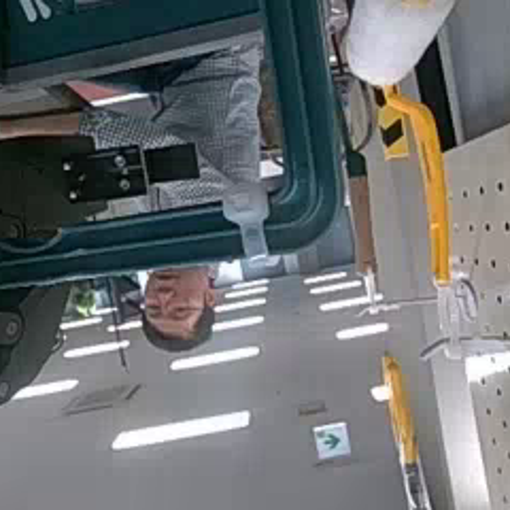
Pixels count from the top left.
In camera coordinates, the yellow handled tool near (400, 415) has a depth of 15.9in.
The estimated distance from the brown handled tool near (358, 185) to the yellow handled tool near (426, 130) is 7.1in.
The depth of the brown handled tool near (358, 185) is 16.3in.
